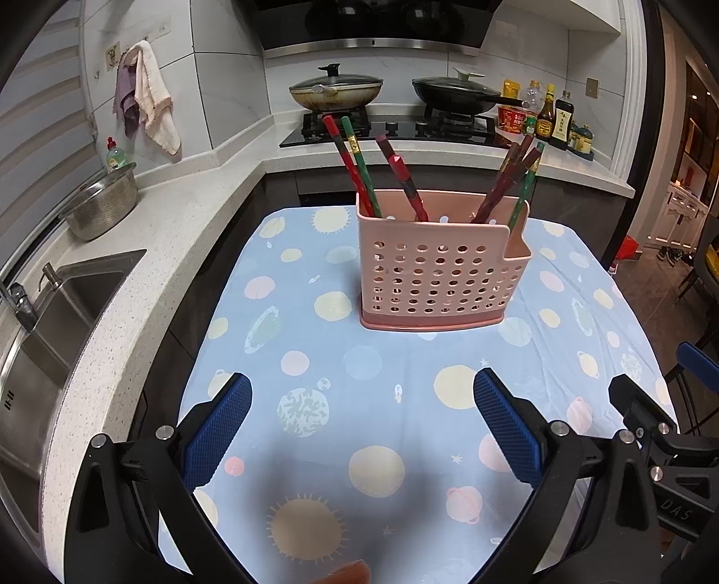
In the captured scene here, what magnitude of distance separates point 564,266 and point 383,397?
394 millimetres

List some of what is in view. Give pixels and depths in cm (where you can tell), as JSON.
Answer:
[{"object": "sink", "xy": [59, 315]}, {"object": "steel colander", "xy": [101, 202]}, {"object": "blue planet-print tablecloth", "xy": [360, 360], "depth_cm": 29.1}, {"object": "pink perforated utensil holder", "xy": [436, 279], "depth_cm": 26.2}]

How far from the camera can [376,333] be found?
316 millimetres

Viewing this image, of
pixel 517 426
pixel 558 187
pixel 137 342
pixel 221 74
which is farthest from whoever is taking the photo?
pixel 558 187

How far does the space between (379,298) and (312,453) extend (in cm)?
17.1

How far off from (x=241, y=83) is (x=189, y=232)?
0.699 metres

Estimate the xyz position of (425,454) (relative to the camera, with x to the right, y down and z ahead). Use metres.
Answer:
(0.060, 0.149, 0.216)

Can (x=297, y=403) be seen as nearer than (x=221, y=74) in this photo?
Yes

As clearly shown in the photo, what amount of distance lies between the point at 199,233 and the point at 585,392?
59.3cm

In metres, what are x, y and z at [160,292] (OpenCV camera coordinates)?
(-0.261, 0.001, 0.293)

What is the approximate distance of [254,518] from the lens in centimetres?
17.0

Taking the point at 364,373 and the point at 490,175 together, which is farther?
the point at 490,175

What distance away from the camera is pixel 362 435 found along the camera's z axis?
0.232m

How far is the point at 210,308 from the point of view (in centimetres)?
43.0

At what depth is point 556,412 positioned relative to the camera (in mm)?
225

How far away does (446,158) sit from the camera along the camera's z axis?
63.6 cm

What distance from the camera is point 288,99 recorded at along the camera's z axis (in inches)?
38.46

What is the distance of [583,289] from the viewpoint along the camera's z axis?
13.79 inches
